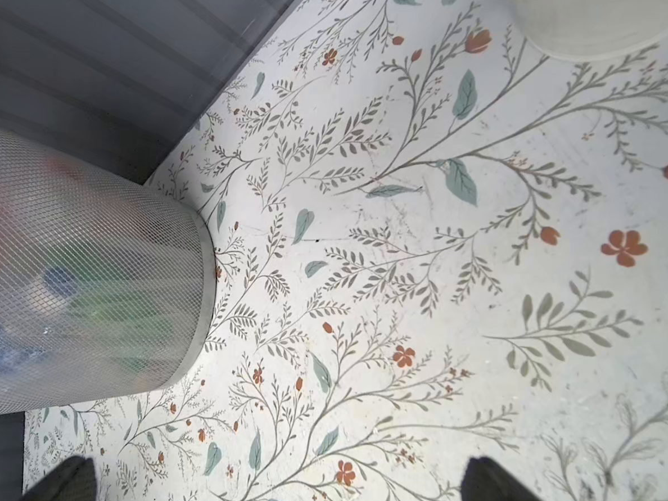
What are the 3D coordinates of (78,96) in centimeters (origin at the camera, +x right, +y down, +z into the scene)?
(-29.8, -16.8, 40.7)

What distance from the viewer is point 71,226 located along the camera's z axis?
0.890 feet

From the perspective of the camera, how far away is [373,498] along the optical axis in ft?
0.836

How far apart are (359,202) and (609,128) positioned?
0.492 feet

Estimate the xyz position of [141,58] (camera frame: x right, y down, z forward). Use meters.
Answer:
(-0.217, -0.201, 0.403)

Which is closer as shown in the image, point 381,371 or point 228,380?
point 381,371

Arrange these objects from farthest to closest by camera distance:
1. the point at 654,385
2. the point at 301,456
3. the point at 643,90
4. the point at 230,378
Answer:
the point at 230,378, the point at 301,456, the point at 643,90, the point at 654,385

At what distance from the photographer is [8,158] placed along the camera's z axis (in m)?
0.251

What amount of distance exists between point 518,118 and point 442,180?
0.053 metres

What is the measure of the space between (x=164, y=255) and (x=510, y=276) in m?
0.282

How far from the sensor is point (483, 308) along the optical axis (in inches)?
9.44

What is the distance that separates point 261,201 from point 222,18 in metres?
0.200

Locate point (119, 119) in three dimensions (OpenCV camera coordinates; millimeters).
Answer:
(-274, -156, 451)

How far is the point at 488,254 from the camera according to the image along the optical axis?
0.800ft

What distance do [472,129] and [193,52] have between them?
326mm

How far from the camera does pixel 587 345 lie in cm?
21.0

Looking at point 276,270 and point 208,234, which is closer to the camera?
point 276,270

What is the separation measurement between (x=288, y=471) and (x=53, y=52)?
444 mm

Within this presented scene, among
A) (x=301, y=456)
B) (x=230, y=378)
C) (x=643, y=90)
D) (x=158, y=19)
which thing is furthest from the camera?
(x=158, y=19)

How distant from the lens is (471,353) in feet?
0.782

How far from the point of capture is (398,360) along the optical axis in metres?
0.262

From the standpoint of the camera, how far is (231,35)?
423 millimetres

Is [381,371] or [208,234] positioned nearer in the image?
[381,371]
